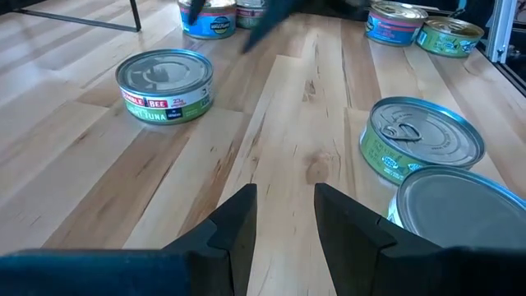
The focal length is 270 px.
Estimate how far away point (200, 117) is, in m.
0.25
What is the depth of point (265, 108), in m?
0.27
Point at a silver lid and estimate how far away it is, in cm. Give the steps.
Location: (165, 72)
Edge pixels: (116, 72), (212, 72)
Size in pixels = 212 - 116 = 96 px
Real size ~ 8.2 cm
Depth = focal length * real size / size in pixels = 270 * 8.2 / 96 = 23.1 cm
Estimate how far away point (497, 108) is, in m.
0.30
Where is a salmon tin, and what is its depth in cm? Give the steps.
Location: (395, 20)
Edge pixels: (368, 16), (418, 30)
Size in pixels = sqrt((418 - 368)**2 + (30 - 16)**2) = 52 px
Real size ~ 7.8 cm
Depth = focal length * real size / size in pixels = 270 * 7.8 / 52 = 40.5 cm
